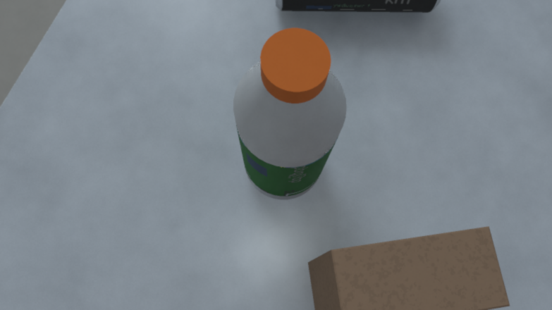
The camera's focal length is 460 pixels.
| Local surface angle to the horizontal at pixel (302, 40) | 0° |
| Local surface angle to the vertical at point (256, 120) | 27° |
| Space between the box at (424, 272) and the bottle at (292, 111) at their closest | 48 mm |
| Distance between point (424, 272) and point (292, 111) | 95 mm |
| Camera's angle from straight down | 15° |
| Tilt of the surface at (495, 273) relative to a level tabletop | 1° |
